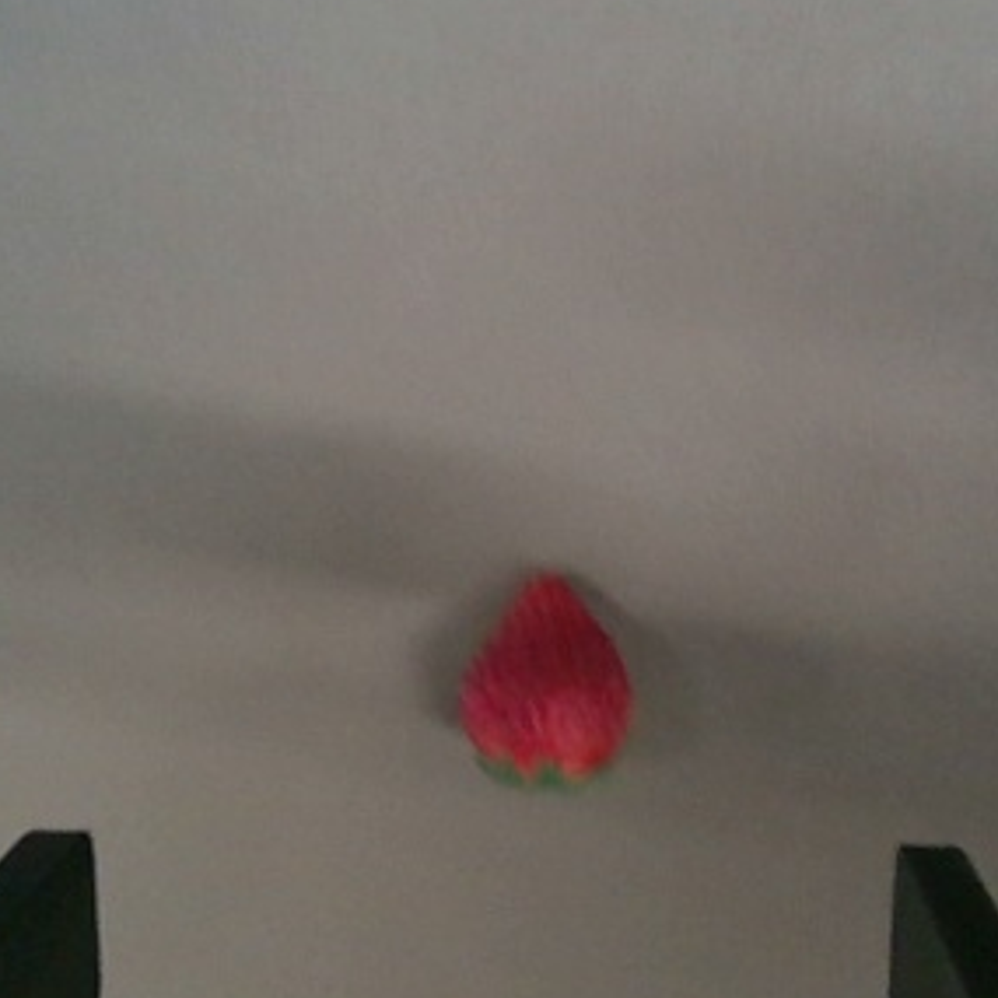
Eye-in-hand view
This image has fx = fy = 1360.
| the red strawberry range from camera | 247 millimeters. |
| gripper opening for the red strawberry | 31 millimeters. |
